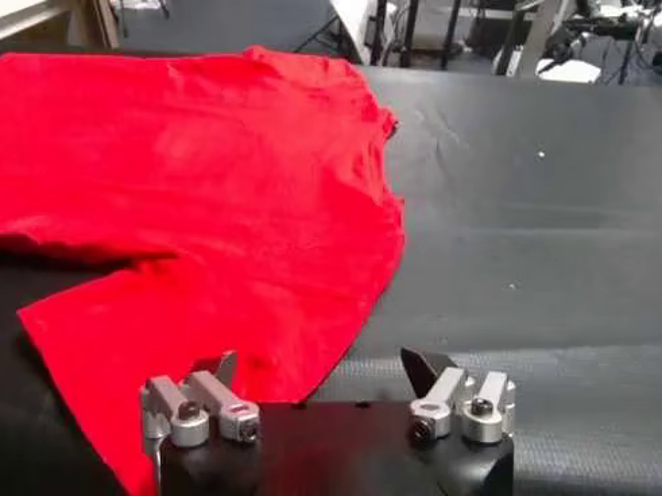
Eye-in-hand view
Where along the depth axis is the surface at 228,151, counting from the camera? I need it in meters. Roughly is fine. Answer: Close to 0.42 m.
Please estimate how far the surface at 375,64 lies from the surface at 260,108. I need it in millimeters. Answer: 2018 mm or so.
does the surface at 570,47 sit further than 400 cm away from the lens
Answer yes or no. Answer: no
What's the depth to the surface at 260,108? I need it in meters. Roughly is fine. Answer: Maybe 0.50 m.
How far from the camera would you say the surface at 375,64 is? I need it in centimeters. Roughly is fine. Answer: Depth: 233 cm.
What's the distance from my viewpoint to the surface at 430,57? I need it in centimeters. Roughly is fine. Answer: Around 332 cm.
